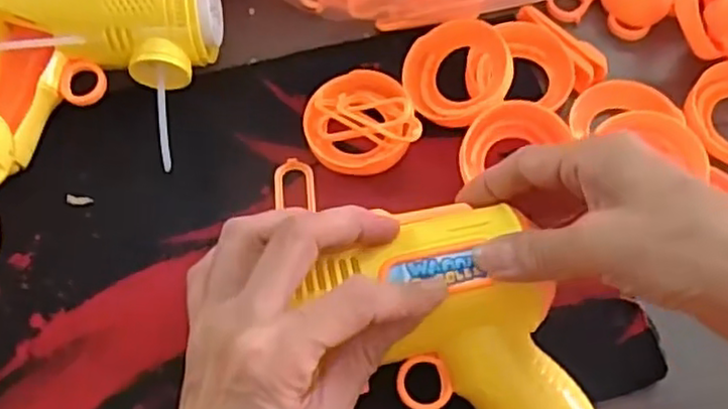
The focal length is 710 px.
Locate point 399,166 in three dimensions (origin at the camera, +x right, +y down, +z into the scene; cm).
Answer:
(1.9, -2.0, 37.0)

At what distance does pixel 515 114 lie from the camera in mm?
363

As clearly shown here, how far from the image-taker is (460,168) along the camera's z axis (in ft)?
1.19

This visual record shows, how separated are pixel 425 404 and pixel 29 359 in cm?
18.8

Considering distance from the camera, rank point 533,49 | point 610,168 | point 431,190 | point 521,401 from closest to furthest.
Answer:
point 610,168 < point 521,401 < point 431,190 < point 533,49

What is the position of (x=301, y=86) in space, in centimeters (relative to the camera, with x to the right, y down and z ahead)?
(-3.5, -6.7, 40.3)

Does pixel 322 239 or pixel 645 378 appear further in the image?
pixel 645 378

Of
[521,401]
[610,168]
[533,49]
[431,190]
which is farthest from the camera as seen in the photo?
[533,49]

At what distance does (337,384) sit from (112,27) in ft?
0.74

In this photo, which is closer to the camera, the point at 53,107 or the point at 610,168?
the point at 610,168

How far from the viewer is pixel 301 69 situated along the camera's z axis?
411mm

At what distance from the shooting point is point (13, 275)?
0.36 meters

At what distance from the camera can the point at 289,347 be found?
0.24m

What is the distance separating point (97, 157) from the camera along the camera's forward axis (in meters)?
0.38

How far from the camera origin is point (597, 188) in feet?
0.87

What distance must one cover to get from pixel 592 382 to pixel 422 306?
0.10 meters

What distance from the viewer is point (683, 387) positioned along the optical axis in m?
0.35

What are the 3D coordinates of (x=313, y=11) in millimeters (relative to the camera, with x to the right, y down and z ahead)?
(-30, -115, 423)

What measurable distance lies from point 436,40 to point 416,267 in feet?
0.51

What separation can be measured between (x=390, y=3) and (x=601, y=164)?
7.59 inches

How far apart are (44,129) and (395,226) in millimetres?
210

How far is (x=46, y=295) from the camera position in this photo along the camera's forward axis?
35.2 centimetres

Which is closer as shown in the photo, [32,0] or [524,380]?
[524,380]
